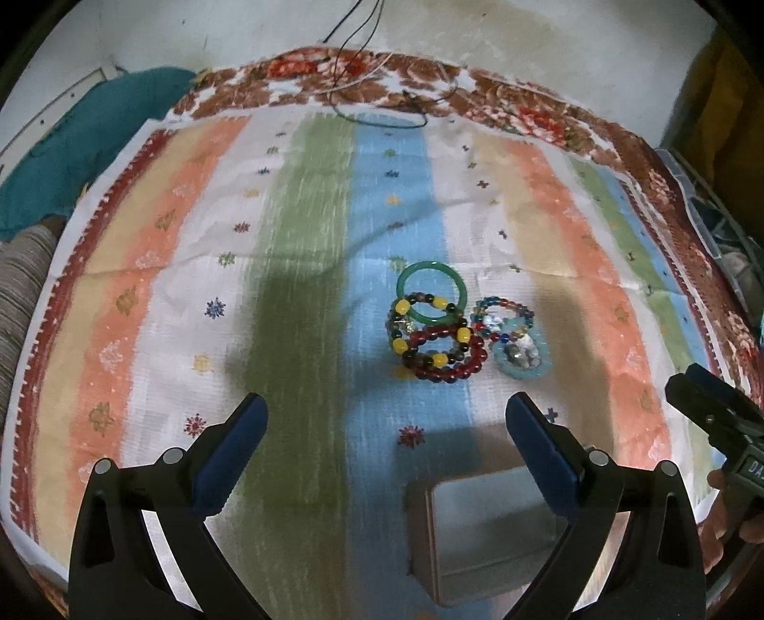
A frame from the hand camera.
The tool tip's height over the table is 11.6 centimetres.
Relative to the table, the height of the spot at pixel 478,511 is 7.0 centimetres.
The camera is 24.6 centimetres above the table.
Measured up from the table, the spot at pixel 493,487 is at 6.9 centimetres.
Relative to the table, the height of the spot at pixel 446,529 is 7.0 centimetres.
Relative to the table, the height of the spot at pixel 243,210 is 0.0 centimetres.
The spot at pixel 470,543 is 7.1 centimetres above the table.
